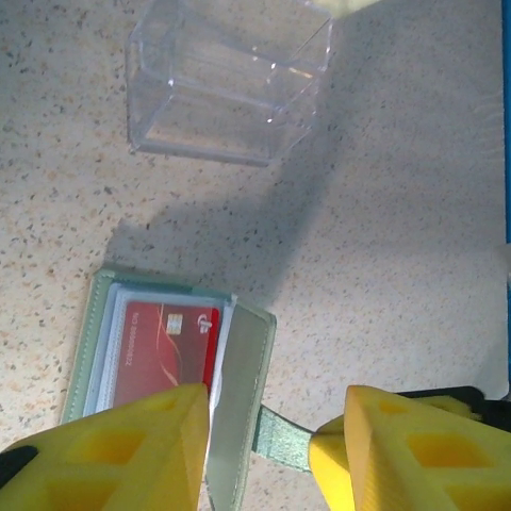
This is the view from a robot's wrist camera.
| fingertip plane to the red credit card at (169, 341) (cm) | 12 |
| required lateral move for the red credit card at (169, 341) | left |
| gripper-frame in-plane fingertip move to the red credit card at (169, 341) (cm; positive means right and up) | -6, -8 |
